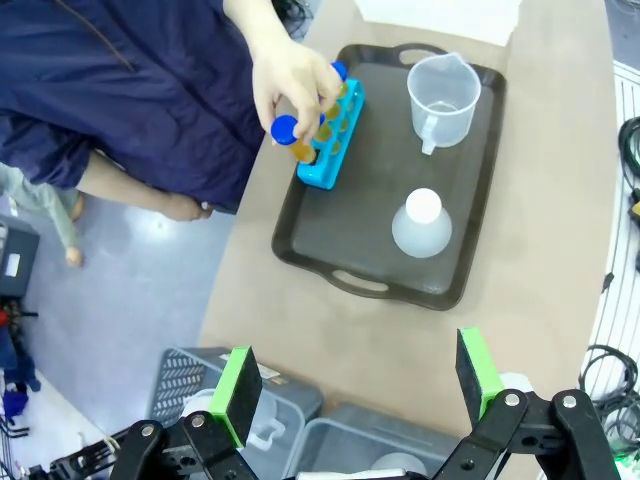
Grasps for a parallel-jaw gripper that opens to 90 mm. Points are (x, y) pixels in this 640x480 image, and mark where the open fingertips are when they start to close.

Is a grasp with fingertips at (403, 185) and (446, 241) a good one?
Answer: Yes

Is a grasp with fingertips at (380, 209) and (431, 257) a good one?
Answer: No

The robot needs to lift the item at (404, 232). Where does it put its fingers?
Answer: [[387, 206], [453, 233]]

